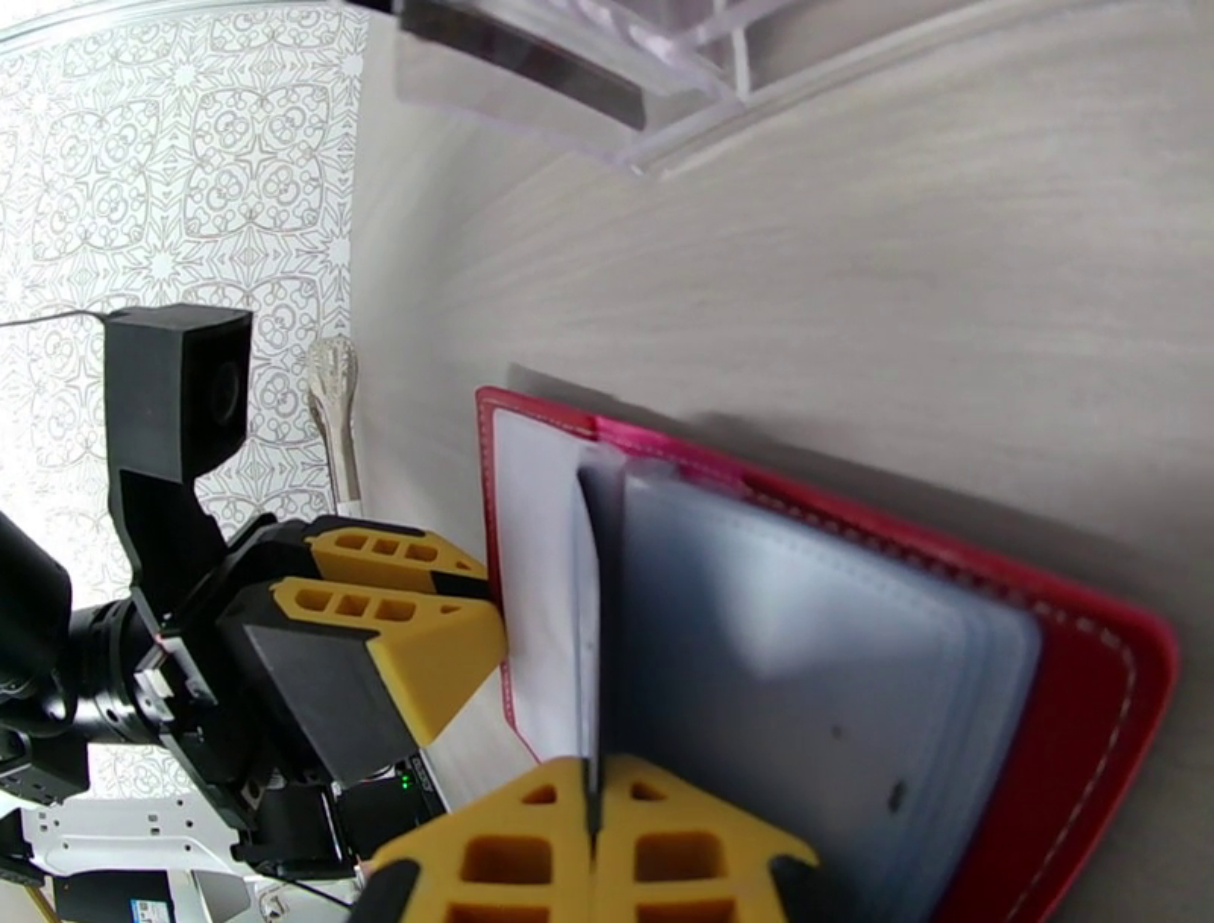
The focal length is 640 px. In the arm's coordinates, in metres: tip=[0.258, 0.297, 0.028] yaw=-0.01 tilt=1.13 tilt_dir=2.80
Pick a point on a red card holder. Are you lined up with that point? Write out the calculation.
Red card holder: at (1107, 668)
Where the gripper would land if lowered straight down: (713, 755)
Error right in the image ≈ 0.059 m
Error up in the image ≈ 0.041 m
Image right, in the arm's axes = (cos(yaw), sin(yaw)) = (cos(-0.01), sin(-0.01)) = (1.000, -0.010)
Image up, in the arm's axes = (-sin(yaw), cos(yaw)) = (0.010, 1.000)
Move = error right × image right + error up × image up = 0.059 × (1.000, -0.010) + 0.041 × (0.010, 1.000) = (0.059, 0.040) m
Target = tip + move = (0.258, 0.297) + (0.059, 0.040) = (0.317, 0.337) m
Distance to move = √(0.059² + 0.040²) = 0.071 m
Lined up (within 0.02 m)? 0.071 ≥ 0.02, so no
